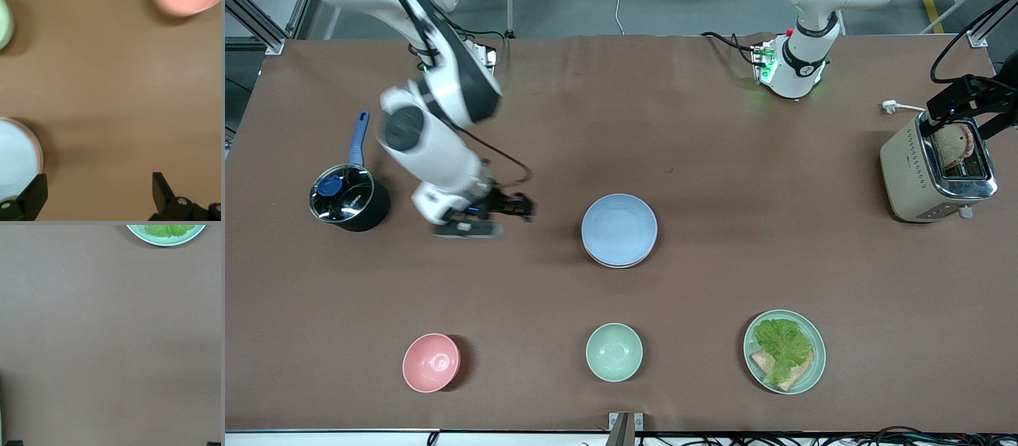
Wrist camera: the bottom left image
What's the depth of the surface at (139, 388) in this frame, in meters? around 0.670 m
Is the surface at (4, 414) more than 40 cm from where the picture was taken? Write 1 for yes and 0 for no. 1
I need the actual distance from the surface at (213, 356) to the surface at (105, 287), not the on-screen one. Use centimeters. around 27.6 cm
